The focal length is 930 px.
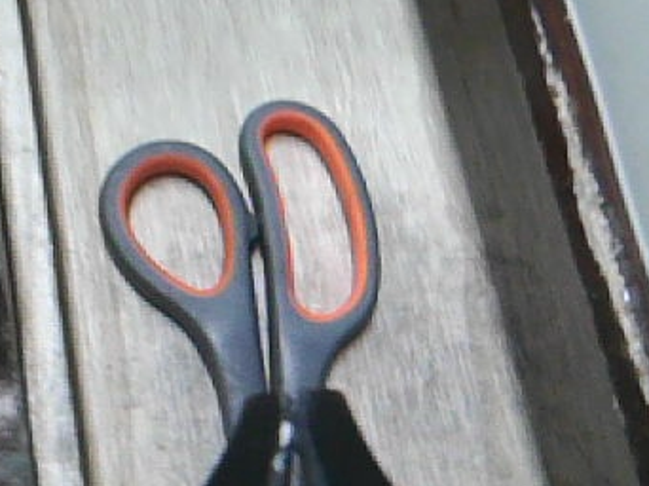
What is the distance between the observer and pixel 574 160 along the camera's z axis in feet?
0.667

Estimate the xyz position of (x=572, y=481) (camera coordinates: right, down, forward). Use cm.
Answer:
(6.9, 6.6, 26.6)

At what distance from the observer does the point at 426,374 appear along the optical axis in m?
0.265

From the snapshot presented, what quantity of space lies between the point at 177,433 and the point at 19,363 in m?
0.060

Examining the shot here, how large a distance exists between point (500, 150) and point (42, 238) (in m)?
0.146

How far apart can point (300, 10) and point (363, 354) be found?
109mm

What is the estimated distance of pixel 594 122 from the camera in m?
0.203

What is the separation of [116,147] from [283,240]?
2.19 inches

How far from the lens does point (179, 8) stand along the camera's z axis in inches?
11.01

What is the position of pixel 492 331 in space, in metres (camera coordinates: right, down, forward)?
(0.049, 0.026, 0.273)

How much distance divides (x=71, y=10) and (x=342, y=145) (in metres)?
0.090

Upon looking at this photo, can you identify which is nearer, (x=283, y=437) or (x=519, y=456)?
(x=283, y=437)

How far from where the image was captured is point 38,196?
22.0cm

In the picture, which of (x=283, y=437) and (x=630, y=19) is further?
(x=630, y=19)

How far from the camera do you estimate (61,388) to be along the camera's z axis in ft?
0.675

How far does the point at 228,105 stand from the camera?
0.904 feet

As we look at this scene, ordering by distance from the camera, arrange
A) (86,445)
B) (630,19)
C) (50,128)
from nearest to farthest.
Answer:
(630,19), (86,445), (50,128)

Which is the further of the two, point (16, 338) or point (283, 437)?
point (16, 338)

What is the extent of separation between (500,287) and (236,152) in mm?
88

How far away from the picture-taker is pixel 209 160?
0.260 m

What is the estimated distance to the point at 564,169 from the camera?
206 mm

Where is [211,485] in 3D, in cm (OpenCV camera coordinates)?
(-1.1, 2.3, 9.0)

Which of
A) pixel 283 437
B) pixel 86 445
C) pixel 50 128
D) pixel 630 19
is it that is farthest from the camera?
pixel 50 128
